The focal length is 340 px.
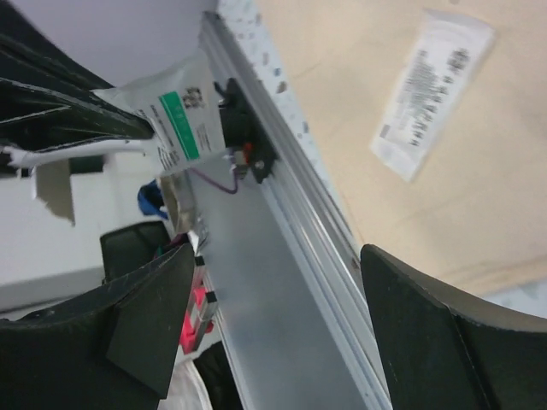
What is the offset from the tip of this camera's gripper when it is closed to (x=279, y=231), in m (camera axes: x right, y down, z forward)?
(0.000, 0.014, 0.373)

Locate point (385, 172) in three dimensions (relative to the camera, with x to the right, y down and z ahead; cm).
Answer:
(9.9, -3.6, 31.6)

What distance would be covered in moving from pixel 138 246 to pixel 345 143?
228.0 centimetres

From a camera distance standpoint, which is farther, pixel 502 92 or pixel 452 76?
pixel 452 76

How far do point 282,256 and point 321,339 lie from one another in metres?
0.14

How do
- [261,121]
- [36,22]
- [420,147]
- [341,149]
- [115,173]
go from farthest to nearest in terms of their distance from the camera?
[115,173], [36,22], [261,121], [341,149], [420,147]

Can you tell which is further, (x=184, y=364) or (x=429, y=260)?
(x=184, y=364)

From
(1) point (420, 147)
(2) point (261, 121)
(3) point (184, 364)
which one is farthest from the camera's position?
(3) point (184, 364)

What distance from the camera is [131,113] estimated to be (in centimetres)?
15.1

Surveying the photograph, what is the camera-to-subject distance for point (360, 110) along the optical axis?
335 millimetres

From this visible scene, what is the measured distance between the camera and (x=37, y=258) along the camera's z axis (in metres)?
2.18

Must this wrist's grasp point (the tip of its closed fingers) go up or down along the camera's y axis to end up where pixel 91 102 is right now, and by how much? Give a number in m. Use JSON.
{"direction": "up", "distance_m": 0.065}

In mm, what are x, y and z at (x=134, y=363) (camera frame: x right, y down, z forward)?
(-38, 40, 88)

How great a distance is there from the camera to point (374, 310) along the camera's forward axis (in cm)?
12.7

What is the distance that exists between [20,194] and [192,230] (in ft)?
6.87

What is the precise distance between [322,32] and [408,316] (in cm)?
35.5

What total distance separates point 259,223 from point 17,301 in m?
2.45

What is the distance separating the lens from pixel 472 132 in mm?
240

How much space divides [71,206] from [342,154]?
0.94 m

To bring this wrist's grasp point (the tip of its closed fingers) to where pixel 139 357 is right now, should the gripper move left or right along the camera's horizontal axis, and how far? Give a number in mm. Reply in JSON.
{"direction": "left", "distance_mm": 37}

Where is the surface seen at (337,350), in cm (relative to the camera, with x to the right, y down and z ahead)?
(7.2, 17.9, 42.6)

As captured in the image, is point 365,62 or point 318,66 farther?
point 318,66

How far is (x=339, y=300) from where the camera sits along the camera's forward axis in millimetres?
412

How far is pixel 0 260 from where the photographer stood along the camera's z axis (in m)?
2.11

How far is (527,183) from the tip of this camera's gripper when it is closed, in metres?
0.18

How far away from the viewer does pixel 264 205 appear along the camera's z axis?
1.820ft

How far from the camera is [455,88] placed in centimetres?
24.6
